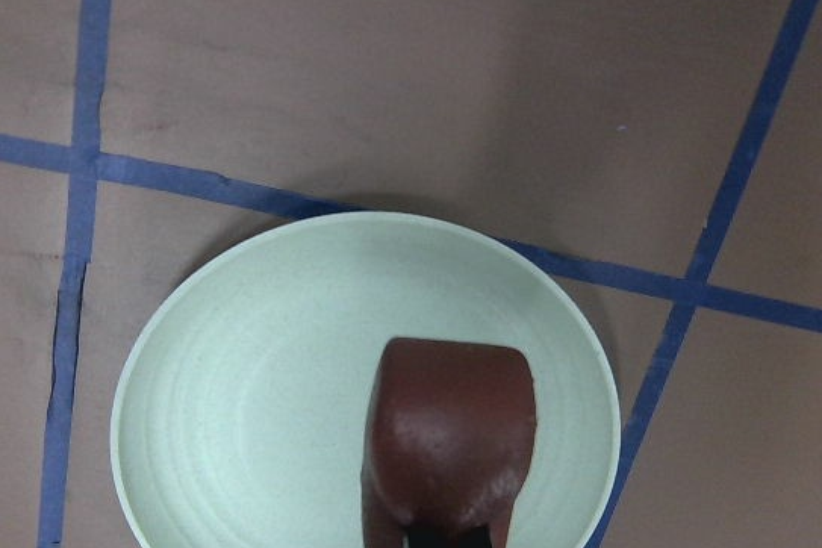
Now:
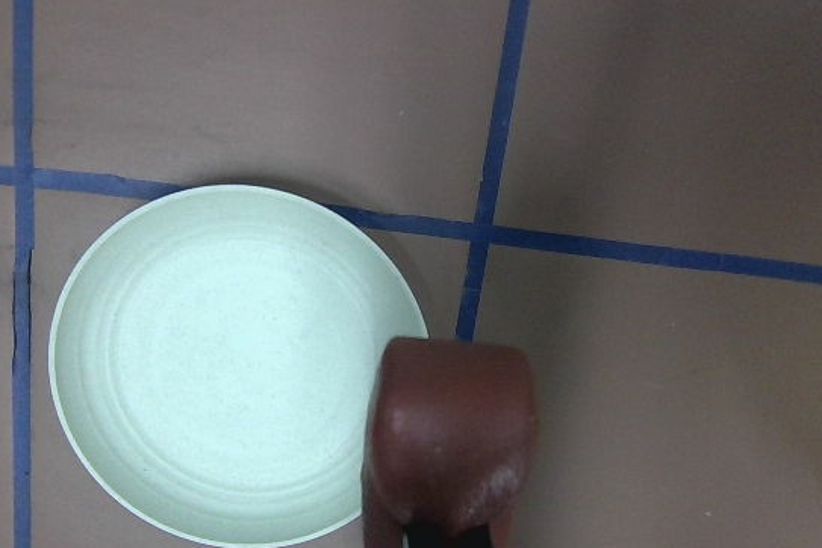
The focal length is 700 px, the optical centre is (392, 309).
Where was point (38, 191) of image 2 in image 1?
[103, 184]
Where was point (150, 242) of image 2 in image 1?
[260, 272]
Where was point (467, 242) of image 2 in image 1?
[668, 302]
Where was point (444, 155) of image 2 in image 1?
[664, 189]
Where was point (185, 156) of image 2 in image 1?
[318, 157]
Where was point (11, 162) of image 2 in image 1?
[67, 141]
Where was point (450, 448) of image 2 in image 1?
moved
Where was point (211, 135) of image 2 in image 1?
[358, 132]
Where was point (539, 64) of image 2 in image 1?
[812, 82]
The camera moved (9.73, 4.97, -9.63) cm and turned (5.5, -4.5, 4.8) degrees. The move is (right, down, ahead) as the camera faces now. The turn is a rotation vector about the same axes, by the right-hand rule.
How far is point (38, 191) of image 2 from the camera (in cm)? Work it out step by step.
In image 1: (103, 184)
Lens distortion: small
Without the rotation = (103, 184) rotated by (-5.5, 4.5, -4.8) degrees = (162, 276)
Disparity in x = 162 - 38 = 124 px
Pixels from centre = 162 - 392 = -230 px
Depth = (focal length × move right - pixels from centre × move ahead) / disparity = (700 × 9.73 - (-230) × (-9.63)) / 124 = (6811 - 2214.9) / 124 = 4596.1 / 124 = 37.1 cm
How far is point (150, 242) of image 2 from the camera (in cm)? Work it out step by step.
In image 1: (260, 272)
Lens distortion: small
Without the rotation = (260, 272) rotated by (-5.5, 4.5, -4.8) degrees = (316, 348)
Disparity in x = 316 - 150 = 166 px
Pixels from centre = 316 - 392 = -76 px
Depth = (focal length × move right - pixels from centre × move ahead) / disparity = (700 × 9.73 - (-76) × (-9.63)) / 166 = (6811 - 731.88) / 166 = 6079.12 / 166 = 36.6 cm
